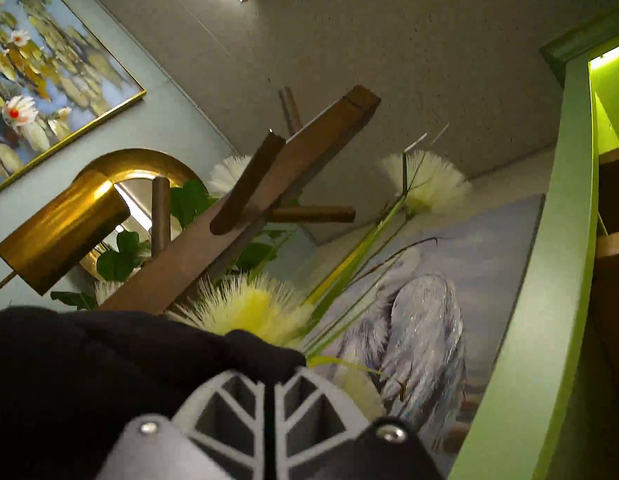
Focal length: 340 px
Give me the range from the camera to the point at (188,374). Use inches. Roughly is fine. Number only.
4
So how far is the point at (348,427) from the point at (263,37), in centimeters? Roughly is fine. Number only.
166
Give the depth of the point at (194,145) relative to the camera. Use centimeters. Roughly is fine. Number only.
190
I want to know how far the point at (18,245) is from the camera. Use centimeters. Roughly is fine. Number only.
88
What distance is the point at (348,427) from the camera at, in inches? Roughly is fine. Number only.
3
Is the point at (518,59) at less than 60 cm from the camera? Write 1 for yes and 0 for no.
0
